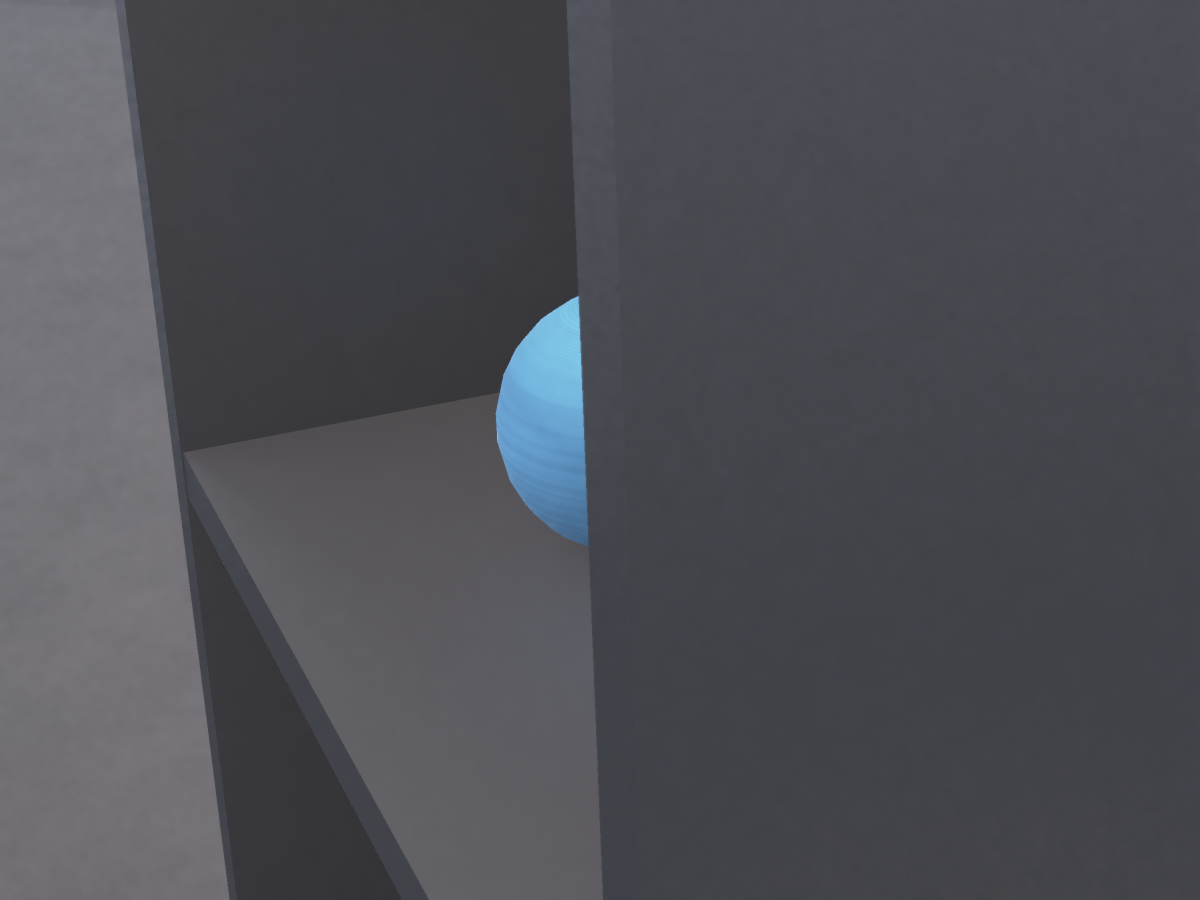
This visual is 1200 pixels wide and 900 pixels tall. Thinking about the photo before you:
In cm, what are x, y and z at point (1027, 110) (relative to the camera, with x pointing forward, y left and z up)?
(24.3, -4.6, 3.6)

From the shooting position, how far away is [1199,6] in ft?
0.81

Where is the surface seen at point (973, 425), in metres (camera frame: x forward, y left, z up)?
(0.257, -0.042, 0.003)

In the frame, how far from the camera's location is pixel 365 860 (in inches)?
23.69

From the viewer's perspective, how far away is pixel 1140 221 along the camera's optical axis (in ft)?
0.84

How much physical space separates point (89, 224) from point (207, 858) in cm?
69.3

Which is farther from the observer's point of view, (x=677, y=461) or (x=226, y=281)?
(x=226, y=281)

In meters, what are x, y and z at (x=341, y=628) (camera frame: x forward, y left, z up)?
(0.458, 0.052, -0.036)

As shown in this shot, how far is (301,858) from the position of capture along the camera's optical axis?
594mm

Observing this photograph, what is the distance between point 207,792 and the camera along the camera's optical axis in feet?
2.75

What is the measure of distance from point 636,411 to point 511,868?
0.16 metres

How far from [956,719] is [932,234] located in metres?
0.06

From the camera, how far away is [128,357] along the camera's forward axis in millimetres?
1213

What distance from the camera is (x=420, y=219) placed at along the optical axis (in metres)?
0.54

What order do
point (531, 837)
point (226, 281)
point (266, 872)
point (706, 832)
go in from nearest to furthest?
point (706, 832)
point (531, 837)
point (226, 281)
point (266, 872)

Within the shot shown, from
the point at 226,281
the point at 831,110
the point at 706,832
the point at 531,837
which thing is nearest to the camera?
the point at 831,110

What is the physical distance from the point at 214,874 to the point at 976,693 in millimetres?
561

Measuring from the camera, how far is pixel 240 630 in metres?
0.56

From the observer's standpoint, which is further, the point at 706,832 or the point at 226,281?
the point at 226,281

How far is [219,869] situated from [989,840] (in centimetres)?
55.0

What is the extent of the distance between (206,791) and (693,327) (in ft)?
2.08

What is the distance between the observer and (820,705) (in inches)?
10.44
